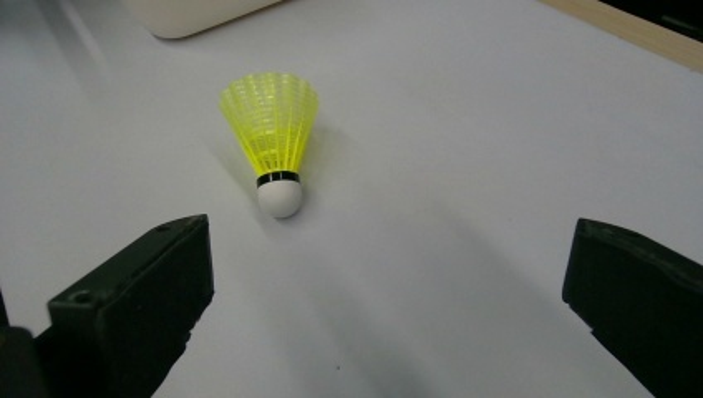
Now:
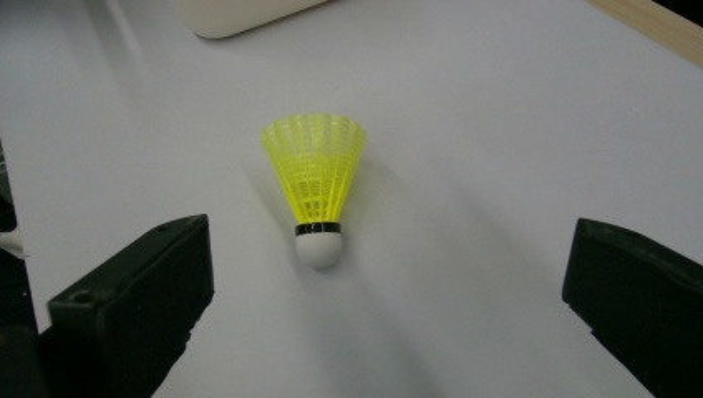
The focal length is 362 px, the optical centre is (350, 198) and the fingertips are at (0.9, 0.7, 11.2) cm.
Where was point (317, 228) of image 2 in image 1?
[276, 176]
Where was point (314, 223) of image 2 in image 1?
[272, 172]
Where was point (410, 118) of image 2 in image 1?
[361, 90]
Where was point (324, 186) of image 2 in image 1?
[280, 139]
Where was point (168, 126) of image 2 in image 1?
[131, 116]
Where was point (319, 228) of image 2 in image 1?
[277, 177]
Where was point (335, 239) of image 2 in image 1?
[295, 187]
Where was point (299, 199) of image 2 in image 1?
[257, 154]
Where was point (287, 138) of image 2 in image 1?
[242, 98]
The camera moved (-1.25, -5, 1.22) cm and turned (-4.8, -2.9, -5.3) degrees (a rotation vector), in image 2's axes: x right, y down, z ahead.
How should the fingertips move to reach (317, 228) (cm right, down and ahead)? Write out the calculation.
Same point in image 1: (276, 176)
Lens distortion: small
With the camera's turn undone = (276, 176) rotated by (4.8, 2.9, 5.3) degrees = (298, 140)
Parallax in y = 140 - 228 = -88 px
Pixels from centre = 140 - 198 = -58 px
Depth = (focal length · move down - pixels from centre · move ahead) / parallax = (362 · (-5) - (-58) · 1.22) / (-88) = (-1810 - (-70.76)) / (-88) = -1739.24 / (-88) = 19.8 cm
Right of the camera = (x - centre x) · depth / focal length = (317 - 350) · 19.8 / 362 = -1.8 cm
Down from the camera = (y - centre y) · depth / focal length = (228 - 198) · 19.8 / 362 = 1.6 cm
Offset = (right, down, depth) - fingertips = (-1.8, 1.6, 19.8) - (0.9, 0.7, 11.2) = (-2.7, 0.9, 8.6) cm
Between the fingers? no
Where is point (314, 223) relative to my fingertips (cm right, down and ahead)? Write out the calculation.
Same point in image 1: (272, 172)
Lens distortion: small
With the camera's turn undone = (272, 172) rotated by (4.8, 2.9, 5.3) degrees = (294, 135)
Parallax in y = 135 - 223 = -88 px
Pixels from centre = 135 - 198 = -63 px
Depth = (focal length · move down - pixels from centre · move ahead) / parallax = (362 · (-5) - (-63) · 1.22) / (-88) = (-1810 - (-76.86)) / (-88) = -1733.14 / (-88) = 19.7 cm
Right of the camera = (x - centre x) · depth / focal length = (314 - 350) · 19.7 / 362 = -2.0 cm
Down from the camera = (y - centre y) · depth / focal length = (223 - 198) · 19.7 / 362 = 1.4 cm
Offset = (right, down, depth) - fingertips = (-2.0, 1.4, 19.7) - (0.9, 0.7, 11.2) = (-2.9, 0.7, 8.5) cm
Between the fingers? no
